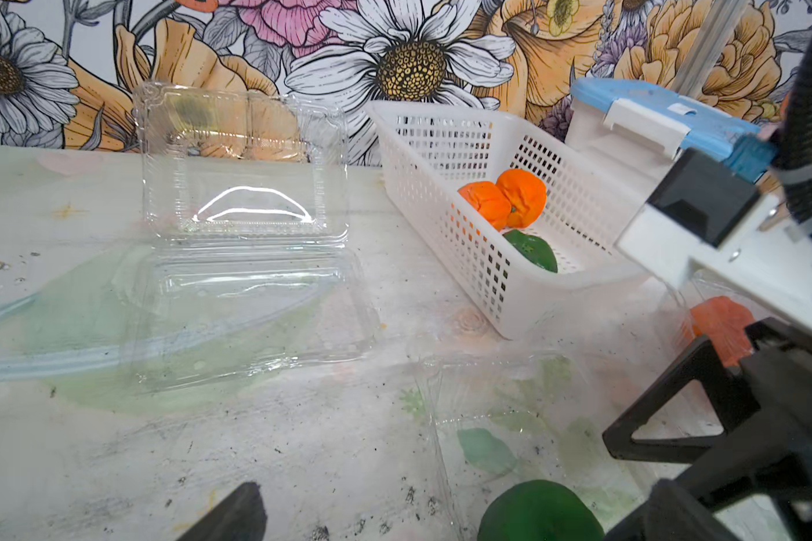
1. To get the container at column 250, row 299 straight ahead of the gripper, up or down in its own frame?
down
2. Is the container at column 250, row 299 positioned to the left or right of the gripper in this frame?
left
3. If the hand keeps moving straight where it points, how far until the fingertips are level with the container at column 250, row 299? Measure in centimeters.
22.3 centimeters
